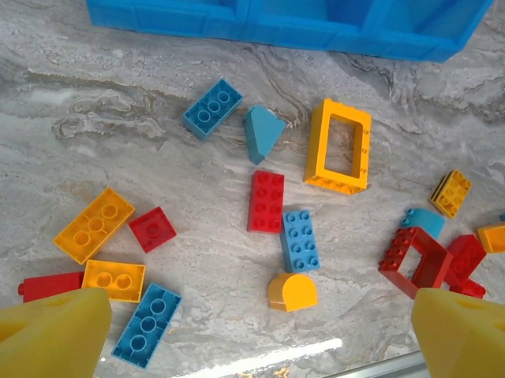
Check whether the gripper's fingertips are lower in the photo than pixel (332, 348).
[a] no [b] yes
a
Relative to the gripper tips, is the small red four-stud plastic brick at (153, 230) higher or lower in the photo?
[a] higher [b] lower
a
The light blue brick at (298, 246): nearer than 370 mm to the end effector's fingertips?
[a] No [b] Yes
b
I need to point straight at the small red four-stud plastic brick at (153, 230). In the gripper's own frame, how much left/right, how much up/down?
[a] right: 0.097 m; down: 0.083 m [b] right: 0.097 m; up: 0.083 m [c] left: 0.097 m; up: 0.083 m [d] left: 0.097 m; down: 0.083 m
d
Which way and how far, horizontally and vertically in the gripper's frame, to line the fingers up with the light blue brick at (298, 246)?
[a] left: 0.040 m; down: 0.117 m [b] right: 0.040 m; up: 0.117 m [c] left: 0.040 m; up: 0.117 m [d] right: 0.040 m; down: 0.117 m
d
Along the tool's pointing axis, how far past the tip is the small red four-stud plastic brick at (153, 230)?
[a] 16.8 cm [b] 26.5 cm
a
